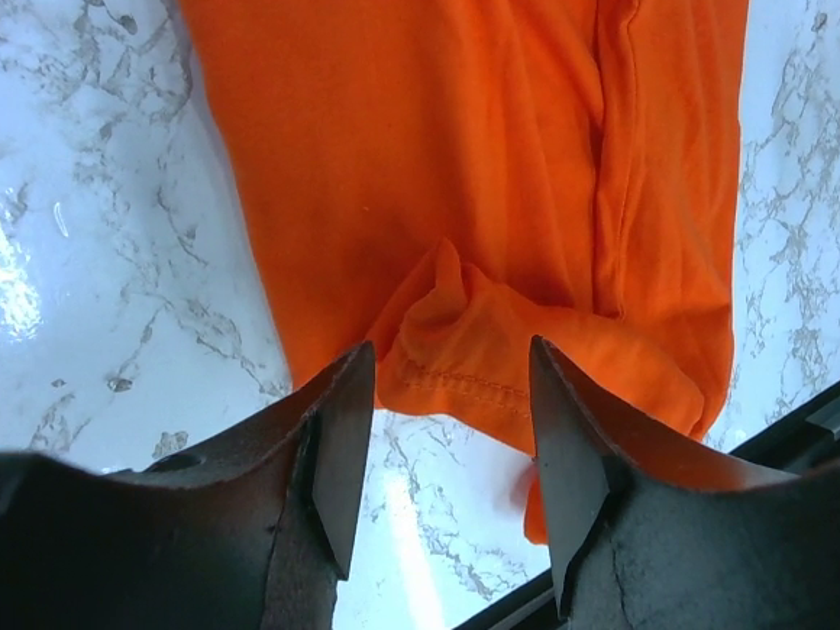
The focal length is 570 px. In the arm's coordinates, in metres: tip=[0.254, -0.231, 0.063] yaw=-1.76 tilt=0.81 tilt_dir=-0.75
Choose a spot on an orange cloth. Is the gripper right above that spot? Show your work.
Orange cloth: at (481, 133)
Going straight down, the gripper lands at: (436, 347)
Gap right in the picture ≈ 0.034 m
Gap up in the picture ≈ 0.058 m
Picture right, in the arm's axes = (cos(yaw), sin(yaw)) = (cos(-1.76), sin(-1.76)) = (-0.188, -0.982)
Picture up, in the arm's axes = (-sin(yaw), cos(yaw)) = (0.982, -0.188)
Move = gap right * picture right + gap up * picture up = 0.034 * (-0.188, -0.982) + 0.058 * (0.982, -0.188) = (0.051, -0.044) m
New position = tip + move = (0.254, -0.231) + (0.051, -0.044) = (0.305, -0.275) m
Length of the move = sqrt(0.051^2 + (-0.044)^2) = 0.067 m
Lined up (within 0.02 m)? 0.067 >= 0.02, so no
